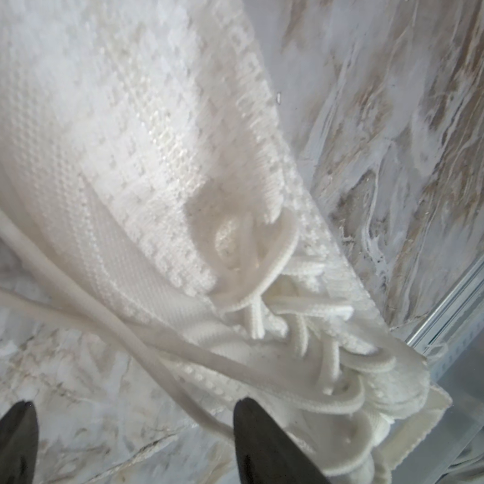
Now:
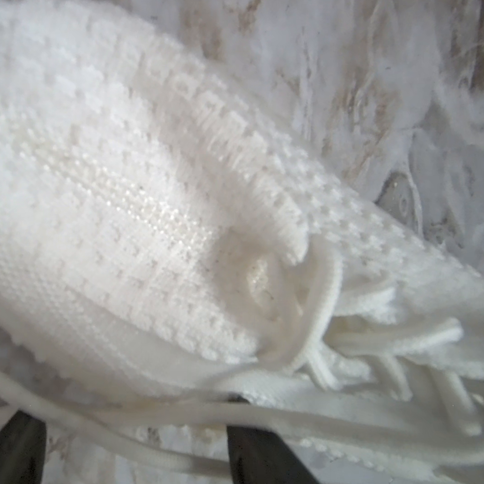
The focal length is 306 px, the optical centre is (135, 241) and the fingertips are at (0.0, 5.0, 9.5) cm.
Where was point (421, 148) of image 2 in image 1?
[390, 158]
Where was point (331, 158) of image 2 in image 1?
[338, 141]
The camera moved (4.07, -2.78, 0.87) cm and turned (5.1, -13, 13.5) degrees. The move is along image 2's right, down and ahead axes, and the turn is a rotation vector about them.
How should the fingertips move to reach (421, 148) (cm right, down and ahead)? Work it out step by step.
Match in image 1: (390, 158)
Lens distortion: small
Without the rotation = (390, 158) rotated by (-5.1, 13, -13.5) degrees = (492, 92)
Shift in x = 492 - 421 = 71 px
Pixels from centre = 492 - 135 = 357 px
Depth = (focal length × move right - pixels from centre × move ahead) / shift = (306 × 4.07 - 357 × 0.87) / 71 = (1245.42 - 310.59) / 71 = 934.83 / 71 = 13.2 cm
Right of the camera ≈ 12.4 cm
Down from the camera ≈ -3.8 cm
Offset = (right, down, depth) - fingertips = (12.4, -3.8, 13.2) - (0.0, 5.0, 9.5) = (12.4, -8.8, 3.7) cm
Is that point where the fingertips would close? no
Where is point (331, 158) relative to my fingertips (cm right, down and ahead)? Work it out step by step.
Match in image 1: (338, 141)
Lens distortion: small
Without the rotation = (338, 141) rotated by (-5.1, 13, -13.5) degrees = (413, 94)
Shift in x = 413 - 331 = 82 px
Pixels from centre = 413 - 135 = 278 px
Depth = (focal length × move right - pixels from centre × move ahead) / shift = (306 × 4.07 - 278 × 0.87) / 82 = (1245.42 - 241.86) / 82 = 1003.56 / 82 = 12.2 cm
Right of the camera ≈ 7.8 cm
Down from the camera ≈ -3.1 cm
Offset = (right, down, depth) - fingertips = (7.8, -3.1, 12.2) - (0.0, 5.0, 9.5) = (7.8, -8.1, 2.7) cm
Is that point where the fingertips would close? no
